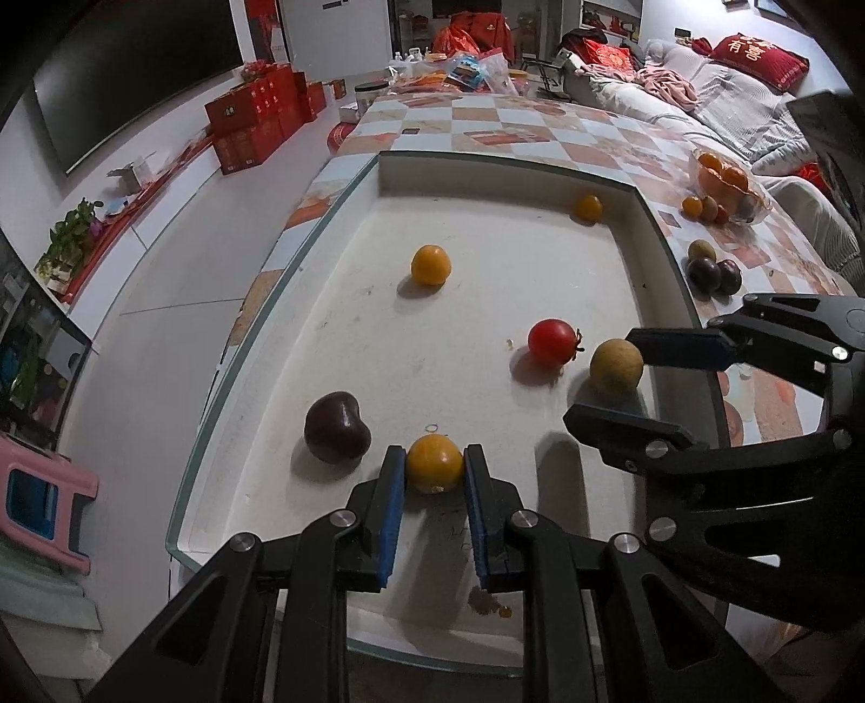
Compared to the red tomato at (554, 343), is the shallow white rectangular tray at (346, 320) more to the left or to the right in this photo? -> left
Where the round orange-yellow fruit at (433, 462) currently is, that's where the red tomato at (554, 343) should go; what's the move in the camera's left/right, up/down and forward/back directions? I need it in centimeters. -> left by 5.2, down by 4.3 and back by 2.7
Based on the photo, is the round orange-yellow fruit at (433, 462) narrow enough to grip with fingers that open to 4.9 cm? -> yes
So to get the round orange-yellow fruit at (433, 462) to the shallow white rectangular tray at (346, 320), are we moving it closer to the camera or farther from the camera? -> farther
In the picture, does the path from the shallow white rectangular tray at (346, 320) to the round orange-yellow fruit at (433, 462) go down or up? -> down
